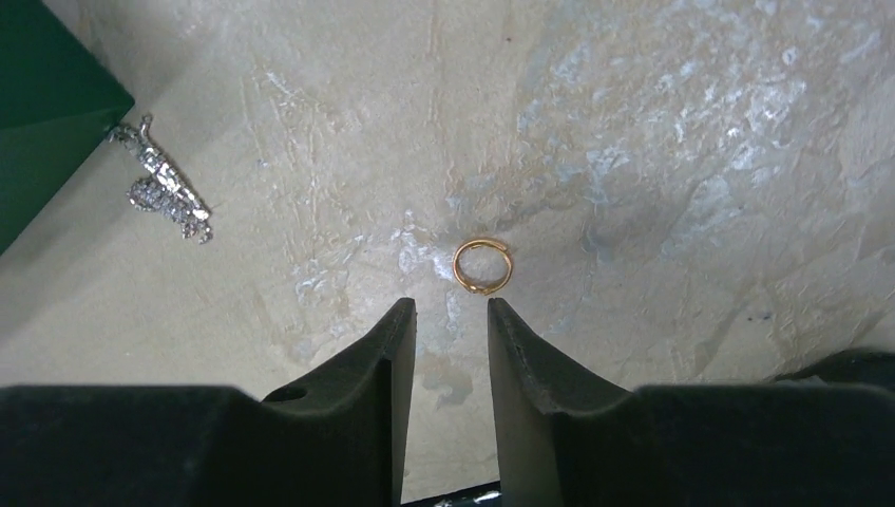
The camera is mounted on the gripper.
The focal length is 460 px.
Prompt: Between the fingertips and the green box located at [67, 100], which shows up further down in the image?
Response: the fingertips

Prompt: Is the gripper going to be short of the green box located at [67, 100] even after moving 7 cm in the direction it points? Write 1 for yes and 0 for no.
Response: 0

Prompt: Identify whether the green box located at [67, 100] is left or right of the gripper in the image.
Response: left

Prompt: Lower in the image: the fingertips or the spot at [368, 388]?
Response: the spot at [368, 388]

